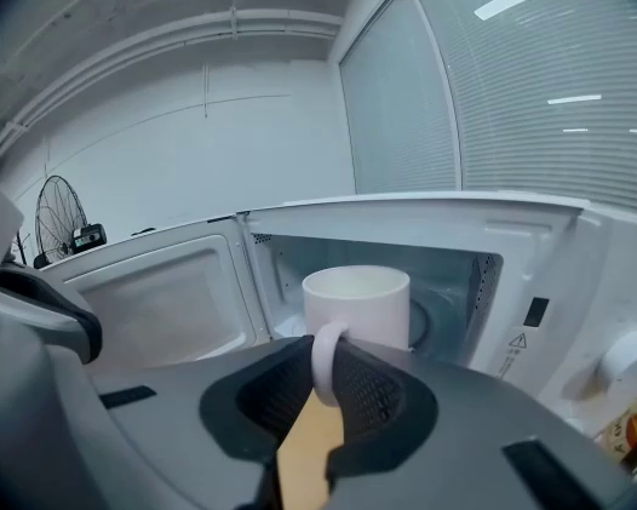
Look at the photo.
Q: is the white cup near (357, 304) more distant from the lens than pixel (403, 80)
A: No.
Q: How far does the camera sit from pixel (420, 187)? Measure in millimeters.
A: 937 millimeters.
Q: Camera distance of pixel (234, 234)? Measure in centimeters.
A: 24.9 centimeters.
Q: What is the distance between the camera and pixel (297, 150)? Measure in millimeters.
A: 1592 millimeters.
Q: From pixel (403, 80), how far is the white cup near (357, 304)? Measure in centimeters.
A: 135.0 centimeters.
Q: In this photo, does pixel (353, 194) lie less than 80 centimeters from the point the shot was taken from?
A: No.
